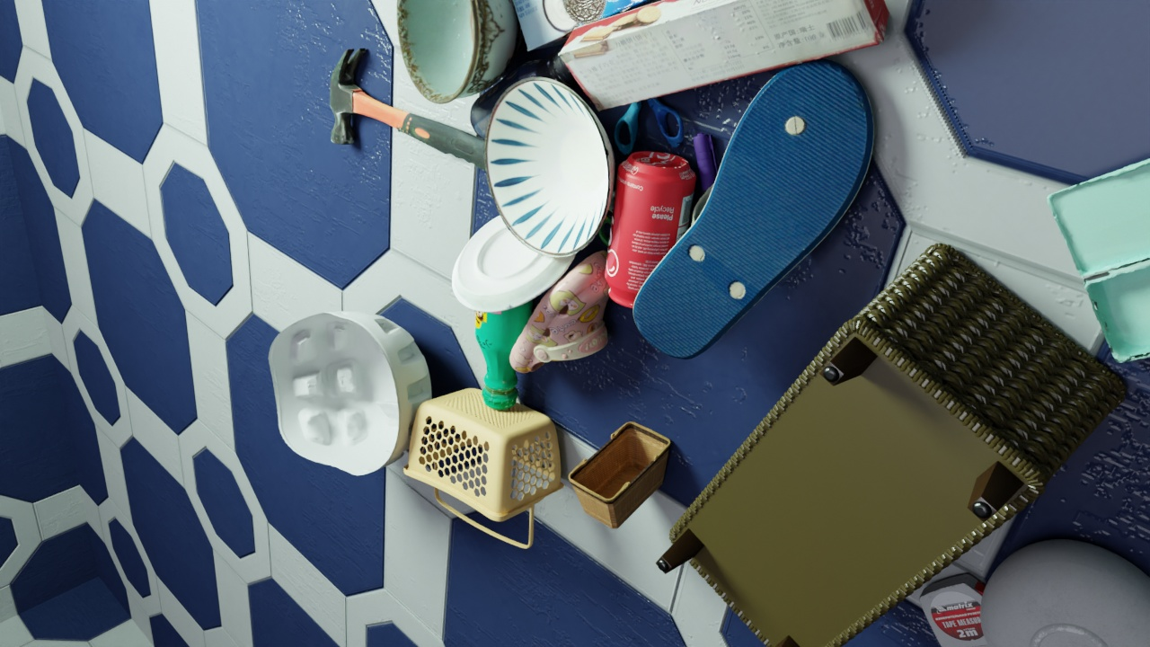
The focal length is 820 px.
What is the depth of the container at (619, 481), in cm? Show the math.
Edges: (585, 512), (663, 435)
Real size ≈ 12.1 cm
Size in the image = √((663 - 585)² + (512 - 435)²) = 110 px
Distance from the camera = focal length · real size / size in the image = 820 · 12.1 / 110 = 90.2 cm
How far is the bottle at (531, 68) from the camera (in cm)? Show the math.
Edges: (470, 116), (564, 64)
Real size ≈ 11.3 cm
Size in the image = √((564 - 470)² + (116 - 64)²) = 107 px
Distance from the camera = focal length · real size / size in the image = 820 · 11.3 / 107 = 86.6 cm
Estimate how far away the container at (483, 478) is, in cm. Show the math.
Edges: (414, 418), (562, 486)
Real size ≈ 21.0 cm
Size in the image = √((562 - 414)² + (486 - 418)²) = 163 px
Distance from the camera = focal length · real size / size in the image = 820 · 21.0 / 163 = 105.6 cm
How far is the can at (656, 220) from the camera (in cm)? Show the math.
Edges: (651, 151), (631, 308)
Real size ≈ 15.4 cm
Size in the image = √((651 - 631)² + (308 - 151)²) = 158 px
Distance from the camera = focal length · real size / size in the image = 820 · 15.4 / 158 = 79.9 cm
